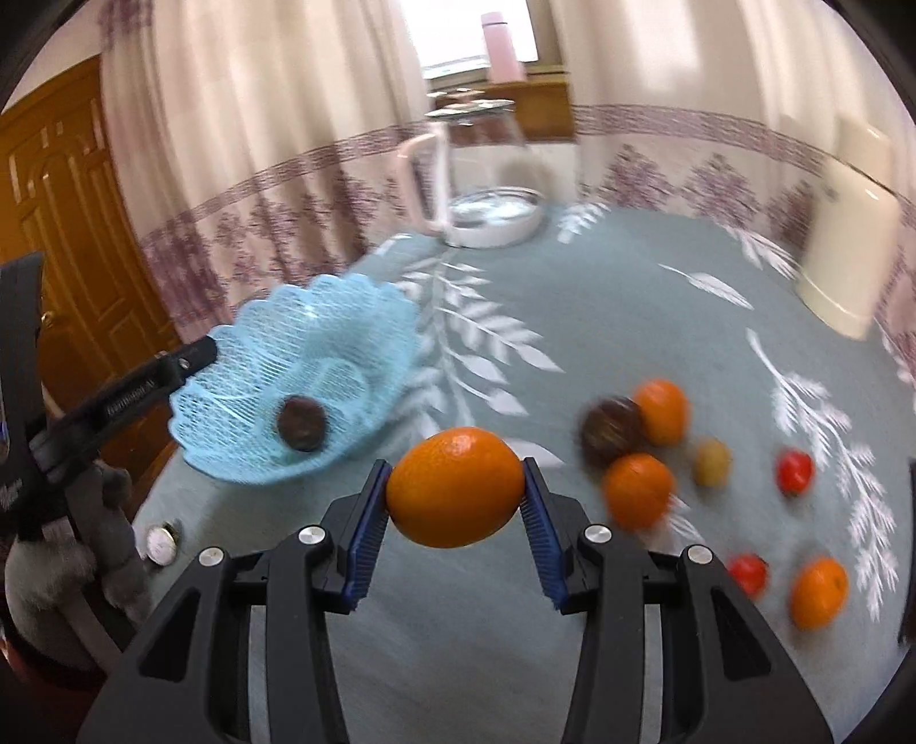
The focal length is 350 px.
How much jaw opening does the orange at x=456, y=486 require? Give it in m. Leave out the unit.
0.042
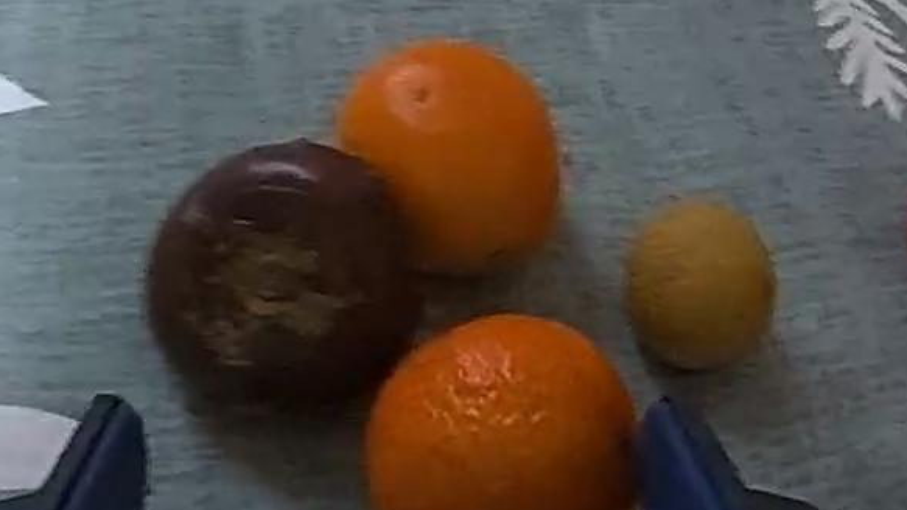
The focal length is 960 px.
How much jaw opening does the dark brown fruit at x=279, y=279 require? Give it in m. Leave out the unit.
0.040
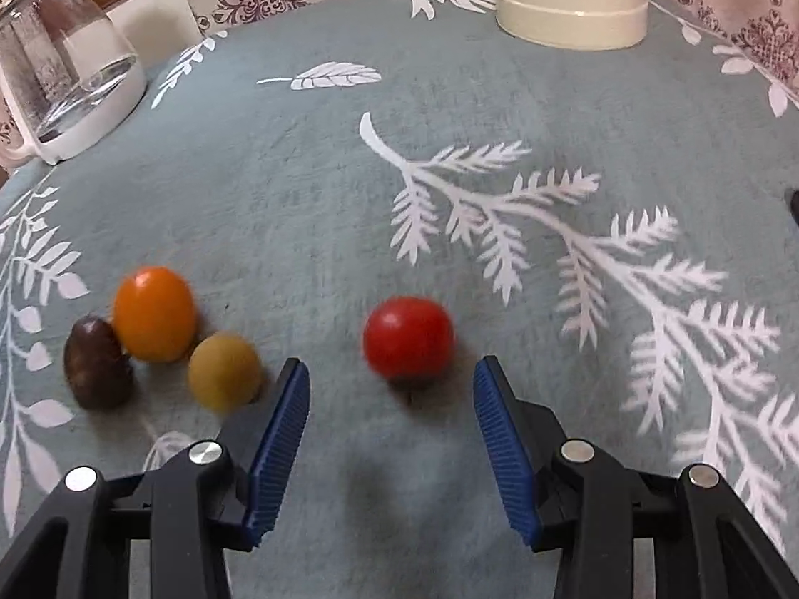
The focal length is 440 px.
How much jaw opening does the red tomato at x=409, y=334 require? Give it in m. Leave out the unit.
0.028
